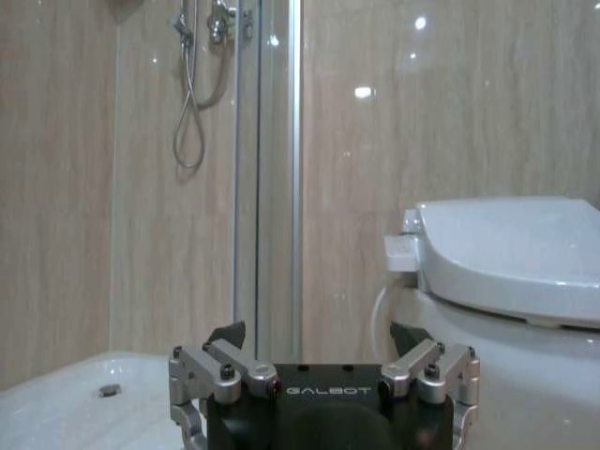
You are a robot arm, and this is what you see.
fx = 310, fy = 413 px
The point at (161, 231) — depth? About 132cm.
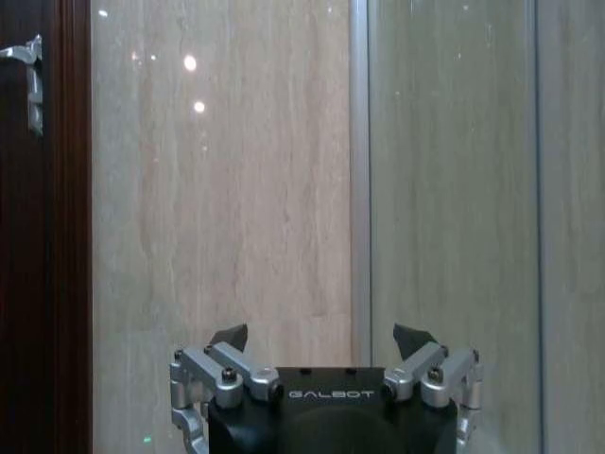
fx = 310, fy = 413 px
The point at (281, 159) — depth? About 64cm.
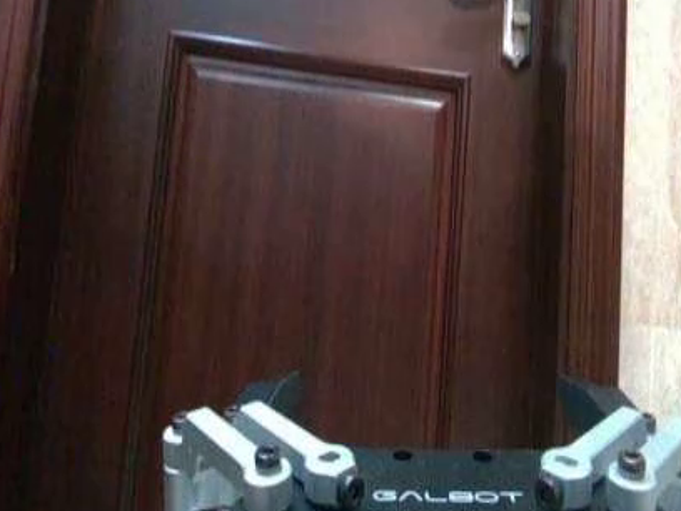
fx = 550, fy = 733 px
The point at (100, 506) — depth? About 79cm.
